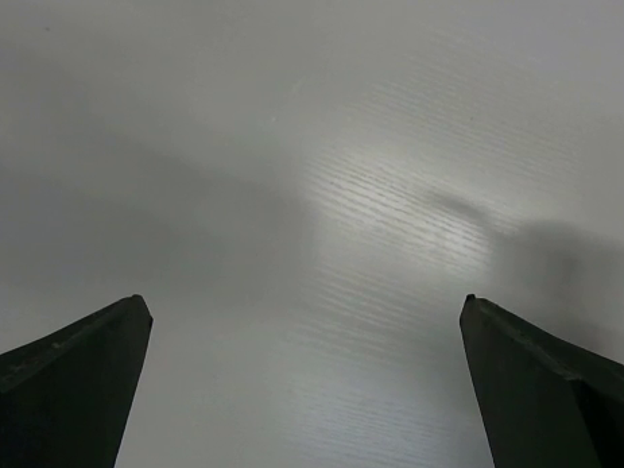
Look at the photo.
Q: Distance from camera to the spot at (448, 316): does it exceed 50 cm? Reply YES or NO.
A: NO
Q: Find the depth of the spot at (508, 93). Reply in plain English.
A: The image puts the spot at (508, 93) at a depth of 29.0 cm.
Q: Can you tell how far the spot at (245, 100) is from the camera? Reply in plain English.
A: The estimated depth of the spot at (245, 100) from the camera is 27.4 cm.
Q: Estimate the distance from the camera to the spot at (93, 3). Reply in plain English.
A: The camera is separated from the spot at (93, 3) by 25.9 cm.
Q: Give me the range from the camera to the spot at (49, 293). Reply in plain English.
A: Relative to the camera, the spot at (49, 293) sits at a depth of 27.7 cm.
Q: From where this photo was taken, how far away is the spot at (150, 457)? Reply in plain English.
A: From the viewpoint of this photo, the spot at (150, 457) is 29.7 cm away.
